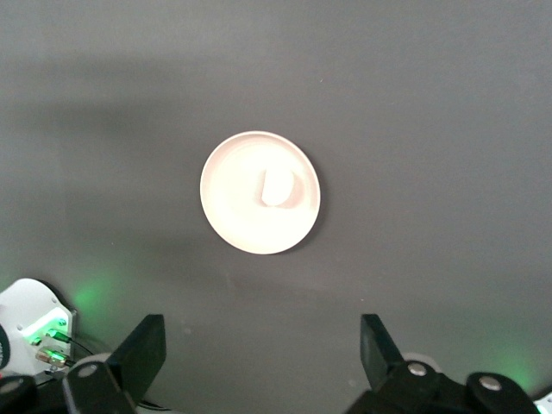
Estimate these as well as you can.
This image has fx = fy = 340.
<question>Find a plate. Give the pixel, then the depth in cm. Don't guess: give "skip" if it isn't shown.</question>
<answer>column 242, row 226, 55.5 cm</answer>
